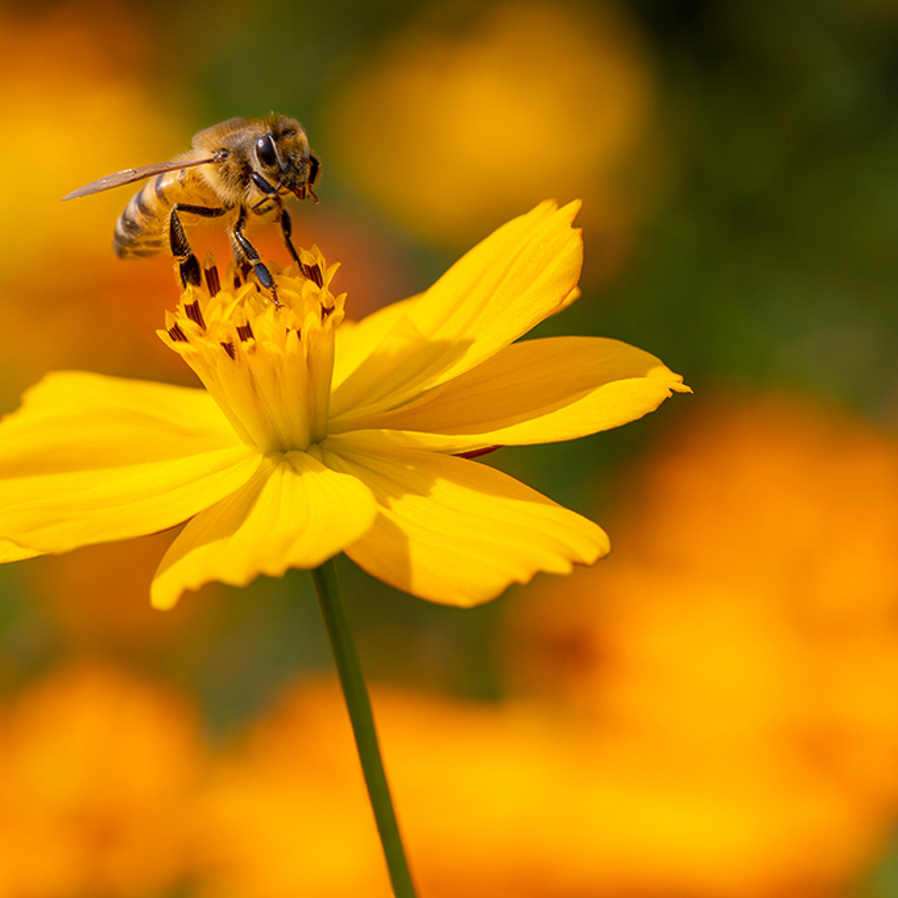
[request] Along the viewing direction, how far away is the yellow flower located at (319,434) in cm? A rough figure will do. Number only.
[reply] 11
[request] At what distance from the camera does the bee located at (218,191) appear in cm? A rough figure will do. Number only.
[reply] 12
[request] From the camera, how far is the yellow petal located at (534,397) in cm? A rough figure will do. Number only.
[reply] 10
[request] How far away does pixel (61,410) sit from the point where this was shot in cm? A rough figure will do. Number only.
[reply] 11
[request] Along the viewing direction, how far away is pixel (174,423) in cm? A rough figure will do. Number only.
[reply] 11
[request] How far is the yellow flower located at (319,434) from the bee located at (218,191) in cm? A rough figure will do. Number only.
[reply] 2
[request] Give the 3D distance separating pixel (534,251) and the yellow petal located at (534,397). Answer in cm. A rough figure will do. Number only.
[reply] 1
[request] Please report the distance between the lens and pixel (534,251). Answer in cm. A rough figure will do. Number only.
[reply] 11
